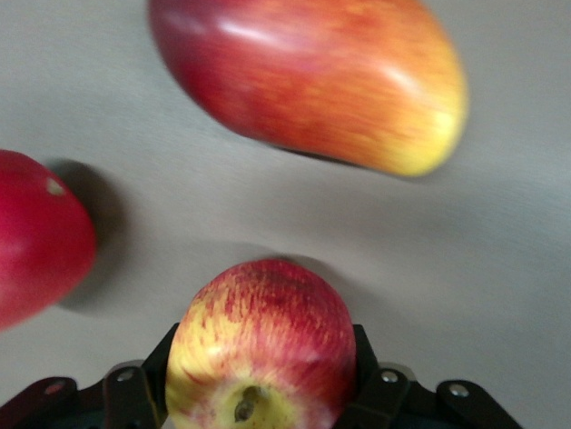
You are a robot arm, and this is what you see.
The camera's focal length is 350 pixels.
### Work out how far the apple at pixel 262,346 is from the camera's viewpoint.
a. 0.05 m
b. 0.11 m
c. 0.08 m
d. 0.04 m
b.

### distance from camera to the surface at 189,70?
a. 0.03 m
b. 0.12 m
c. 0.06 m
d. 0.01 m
b.

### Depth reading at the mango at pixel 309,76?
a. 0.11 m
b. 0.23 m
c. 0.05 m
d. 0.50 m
a.

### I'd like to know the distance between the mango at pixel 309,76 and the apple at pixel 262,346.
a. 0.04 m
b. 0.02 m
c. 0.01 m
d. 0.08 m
d.

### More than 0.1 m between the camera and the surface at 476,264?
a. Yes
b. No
a.

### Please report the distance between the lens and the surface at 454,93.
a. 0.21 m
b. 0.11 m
b.

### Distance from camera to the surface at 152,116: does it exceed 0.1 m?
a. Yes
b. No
a.

